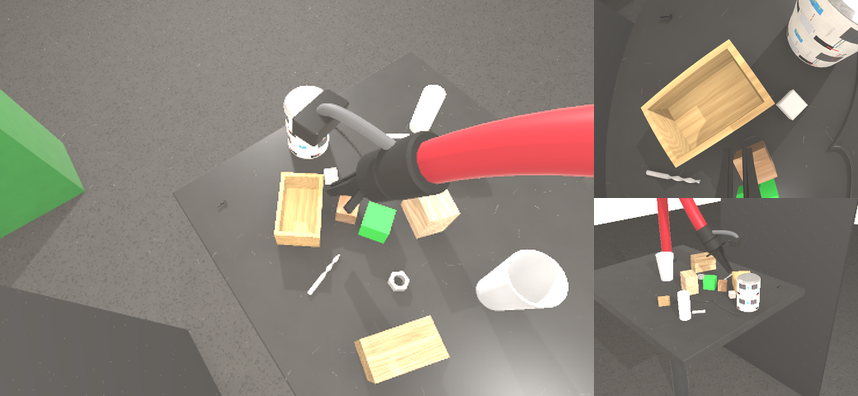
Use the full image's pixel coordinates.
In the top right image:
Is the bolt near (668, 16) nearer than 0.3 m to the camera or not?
Yes.

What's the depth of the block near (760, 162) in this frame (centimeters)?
~14.5 cm.

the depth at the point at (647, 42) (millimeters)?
~208 mm.

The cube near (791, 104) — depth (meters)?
~0.153 m.

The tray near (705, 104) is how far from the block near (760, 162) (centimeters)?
~8.5 cm.

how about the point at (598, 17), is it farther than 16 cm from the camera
Yes.

